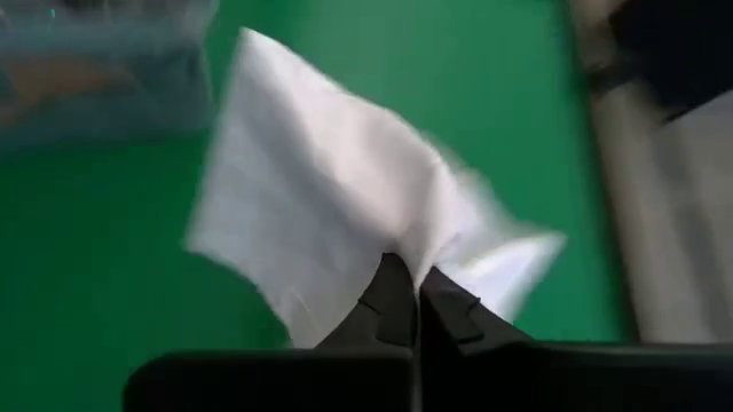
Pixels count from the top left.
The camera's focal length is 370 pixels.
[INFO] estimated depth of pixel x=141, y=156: 12.7 in
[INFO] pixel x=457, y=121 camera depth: 16.7 in
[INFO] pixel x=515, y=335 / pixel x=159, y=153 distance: 13.5 in
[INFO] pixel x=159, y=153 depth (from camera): 12.8 in
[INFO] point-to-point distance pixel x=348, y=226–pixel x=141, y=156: 10.9 in
